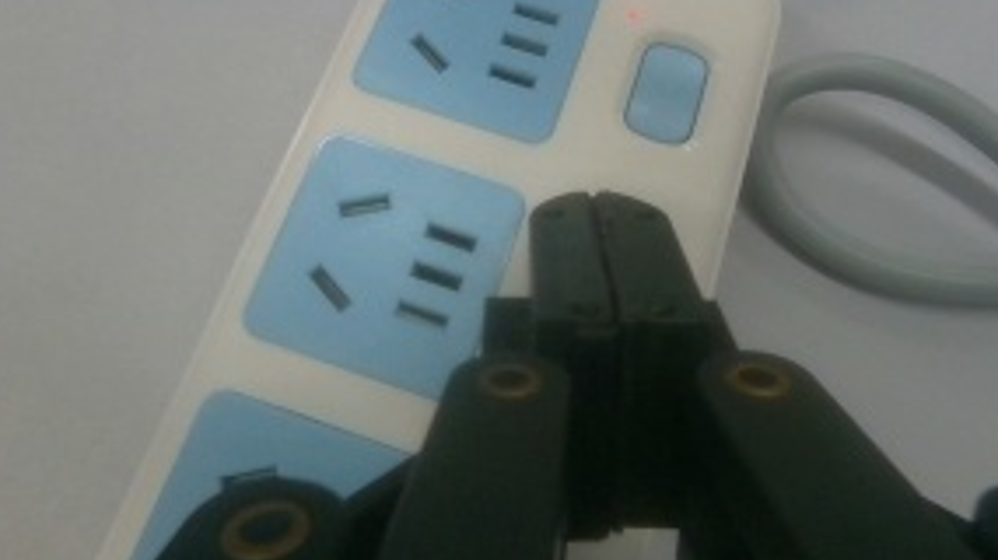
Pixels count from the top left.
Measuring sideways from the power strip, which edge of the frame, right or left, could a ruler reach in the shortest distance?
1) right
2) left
2
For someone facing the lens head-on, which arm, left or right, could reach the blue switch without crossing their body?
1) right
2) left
2
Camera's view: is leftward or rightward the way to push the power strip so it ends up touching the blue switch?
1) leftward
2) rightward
2
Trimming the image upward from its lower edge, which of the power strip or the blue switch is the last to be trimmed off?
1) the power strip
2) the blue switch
2
